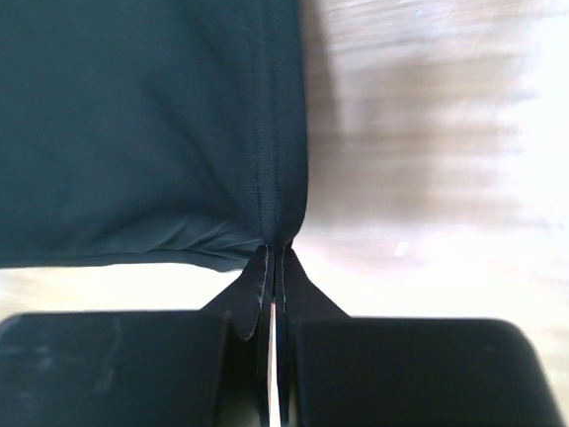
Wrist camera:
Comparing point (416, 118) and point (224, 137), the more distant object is point (224, 137).
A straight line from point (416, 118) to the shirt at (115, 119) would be six inches long.
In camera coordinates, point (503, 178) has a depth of six inches.
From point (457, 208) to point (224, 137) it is four inches.
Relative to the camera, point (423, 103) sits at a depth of six inches.
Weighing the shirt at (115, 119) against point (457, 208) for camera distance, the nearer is point (457, 208).
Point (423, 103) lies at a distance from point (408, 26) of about one inch.
